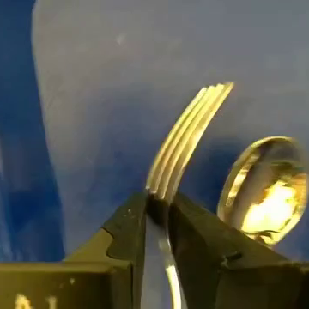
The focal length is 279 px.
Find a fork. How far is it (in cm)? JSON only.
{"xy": [190, 128], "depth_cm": 11.0}
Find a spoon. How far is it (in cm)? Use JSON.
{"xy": [265, 185], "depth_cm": 9.8}
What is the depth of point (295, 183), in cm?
9.9
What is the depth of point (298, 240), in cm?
12.2
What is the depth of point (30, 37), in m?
0.108
